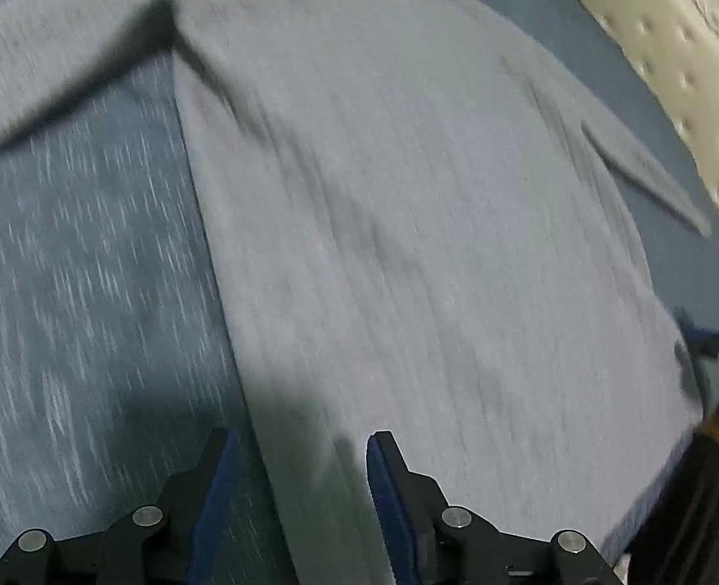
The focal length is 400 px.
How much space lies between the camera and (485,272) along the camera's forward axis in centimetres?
21.4

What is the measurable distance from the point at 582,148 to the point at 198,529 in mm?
432

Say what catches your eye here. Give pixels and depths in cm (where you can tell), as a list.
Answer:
- grey knit sweater [429,214]: 21.3 cm
- cream tufted mattress [690,84]

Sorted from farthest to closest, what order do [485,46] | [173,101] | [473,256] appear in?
[485,46], [473,256], [173,101]

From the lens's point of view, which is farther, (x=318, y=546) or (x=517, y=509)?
(x=517, y=509)

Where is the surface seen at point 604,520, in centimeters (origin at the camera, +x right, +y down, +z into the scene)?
(17.8, 14.9, 20.4)

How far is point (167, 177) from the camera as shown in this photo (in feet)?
0.525

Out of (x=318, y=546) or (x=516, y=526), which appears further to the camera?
(x=516, y=526)

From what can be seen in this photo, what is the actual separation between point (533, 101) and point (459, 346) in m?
0.294

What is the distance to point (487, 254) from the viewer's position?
22.1 cm

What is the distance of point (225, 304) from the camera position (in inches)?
5.89

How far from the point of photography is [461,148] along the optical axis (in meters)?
0.250

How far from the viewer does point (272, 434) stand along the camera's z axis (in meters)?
0.140

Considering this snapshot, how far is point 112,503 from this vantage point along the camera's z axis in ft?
0.350

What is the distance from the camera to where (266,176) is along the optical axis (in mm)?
175

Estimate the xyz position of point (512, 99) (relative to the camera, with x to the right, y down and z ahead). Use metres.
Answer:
(0.146, -0.179, 0.319)

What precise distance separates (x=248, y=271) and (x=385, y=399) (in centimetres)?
7.7
